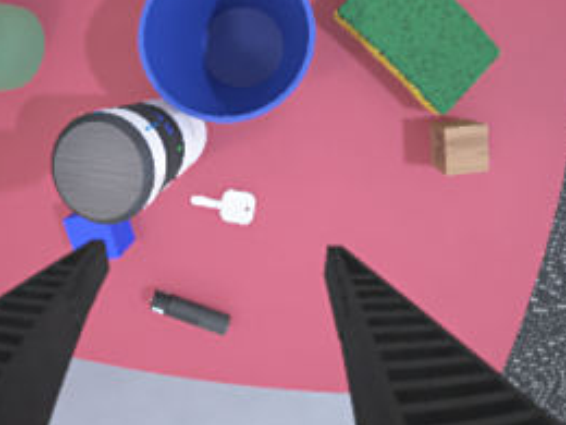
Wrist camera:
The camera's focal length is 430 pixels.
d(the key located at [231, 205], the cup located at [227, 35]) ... 12cm.
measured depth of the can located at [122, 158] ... 18cm.
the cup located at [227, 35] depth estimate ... 28cm.
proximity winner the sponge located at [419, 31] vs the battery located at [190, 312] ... The sponge.
